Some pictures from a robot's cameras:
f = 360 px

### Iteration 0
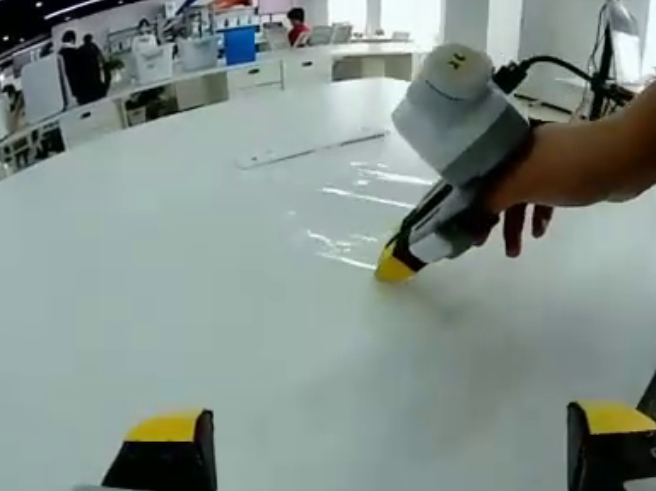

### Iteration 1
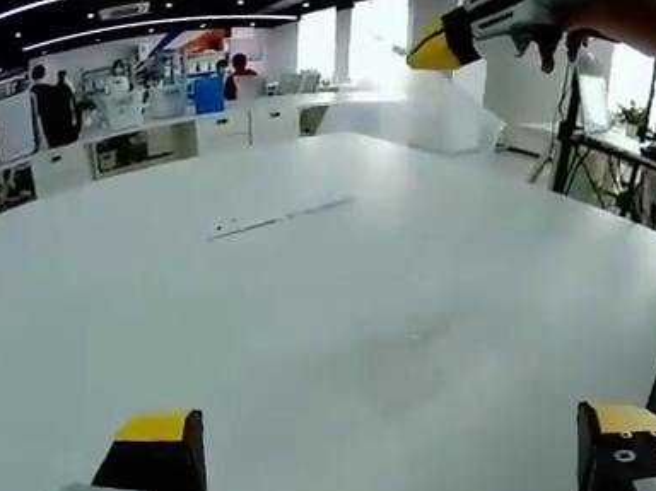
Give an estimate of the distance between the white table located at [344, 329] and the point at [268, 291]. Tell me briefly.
About 4.5 inches.
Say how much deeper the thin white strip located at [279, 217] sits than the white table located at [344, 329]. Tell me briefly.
Around 10.2 inches, I think.
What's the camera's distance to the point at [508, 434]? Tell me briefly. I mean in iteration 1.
That's 9.0 inches.
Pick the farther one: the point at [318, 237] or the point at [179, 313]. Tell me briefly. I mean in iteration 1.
The point at [318, 237], by depth.
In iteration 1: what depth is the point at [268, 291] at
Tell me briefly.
Close to 16.8 inches.
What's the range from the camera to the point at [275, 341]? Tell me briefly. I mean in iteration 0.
About 10.8 inches.
